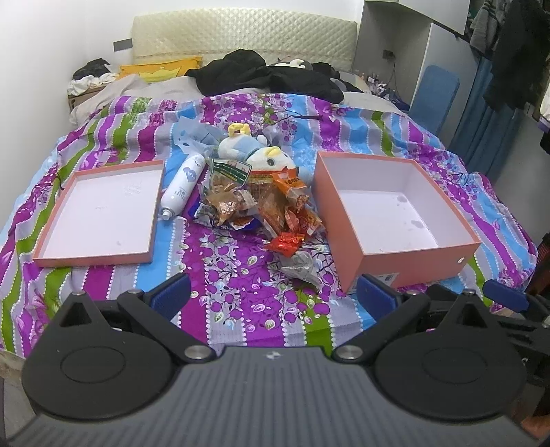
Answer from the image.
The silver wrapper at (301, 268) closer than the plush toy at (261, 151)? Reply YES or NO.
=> YES
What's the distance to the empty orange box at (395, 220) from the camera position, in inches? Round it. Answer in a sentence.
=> In this image, the depth of the empty orange box at (395, 220) is roughly 25 inches.
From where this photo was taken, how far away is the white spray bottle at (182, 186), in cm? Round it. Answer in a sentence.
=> The white spray bottle at (182, 186) has a depth from the camera of 59 centimeters.
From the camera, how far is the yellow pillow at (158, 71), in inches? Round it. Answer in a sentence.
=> The yellow pillow at (158, 71) has a depth from the camera of 58 inches.
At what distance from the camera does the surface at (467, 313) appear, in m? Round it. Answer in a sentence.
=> Measured from the camera, the surface at (467, 313) is 0.07 meters away.
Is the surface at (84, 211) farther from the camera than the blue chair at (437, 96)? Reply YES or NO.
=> NO
